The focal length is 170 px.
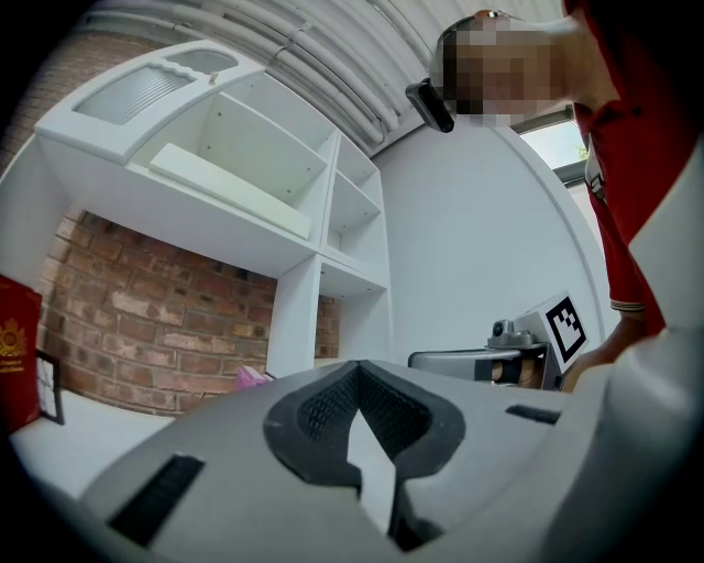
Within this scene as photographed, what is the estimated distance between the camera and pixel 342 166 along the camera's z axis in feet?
2.459

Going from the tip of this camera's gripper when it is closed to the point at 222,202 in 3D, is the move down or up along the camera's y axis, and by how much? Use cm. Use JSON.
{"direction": "up", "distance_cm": 18.3}

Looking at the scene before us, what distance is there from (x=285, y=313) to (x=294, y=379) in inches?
13.71

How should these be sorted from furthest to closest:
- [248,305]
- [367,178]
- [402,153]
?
[402,153] → [367,178] → [248,305]

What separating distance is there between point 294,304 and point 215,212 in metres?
0.249

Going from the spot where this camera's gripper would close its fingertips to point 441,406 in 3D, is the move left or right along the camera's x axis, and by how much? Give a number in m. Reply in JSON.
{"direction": "right", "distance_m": 0.025}

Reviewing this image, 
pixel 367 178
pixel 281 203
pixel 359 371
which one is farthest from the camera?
pixel 367 178

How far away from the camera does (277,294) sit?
469mm

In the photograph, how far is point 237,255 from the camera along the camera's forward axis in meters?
0.371

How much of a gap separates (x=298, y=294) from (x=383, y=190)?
3.969ft

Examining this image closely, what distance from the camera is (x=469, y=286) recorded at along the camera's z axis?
660 millimetres

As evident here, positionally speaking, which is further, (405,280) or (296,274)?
(405,280)

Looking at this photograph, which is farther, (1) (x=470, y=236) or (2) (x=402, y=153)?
(2) (x=402, y=153)

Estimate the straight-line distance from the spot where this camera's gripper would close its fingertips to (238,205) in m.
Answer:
0.303

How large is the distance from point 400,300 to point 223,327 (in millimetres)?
794

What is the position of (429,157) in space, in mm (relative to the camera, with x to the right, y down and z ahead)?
(572, -917, 1012)

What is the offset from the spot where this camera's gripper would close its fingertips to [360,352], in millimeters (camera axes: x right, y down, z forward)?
(17, 195, 432)

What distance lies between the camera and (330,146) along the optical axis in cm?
52.1

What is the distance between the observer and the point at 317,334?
661mm

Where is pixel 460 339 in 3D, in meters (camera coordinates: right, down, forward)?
(0.465, 0.257, 0.626)

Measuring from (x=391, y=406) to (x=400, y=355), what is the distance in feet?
2.675

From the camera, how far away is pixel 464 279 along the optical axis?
0.682m

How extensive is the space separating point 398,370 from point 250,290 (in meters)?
0.553

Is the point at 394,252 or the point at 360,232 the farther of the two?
the point at 394,252

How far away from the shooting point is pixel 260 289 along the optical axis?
529 millimetres

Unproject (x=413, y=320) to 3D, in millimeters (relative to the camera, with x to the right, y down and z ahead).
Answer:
(302, 204, 797)

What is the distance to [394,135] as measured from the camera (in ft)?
3.978
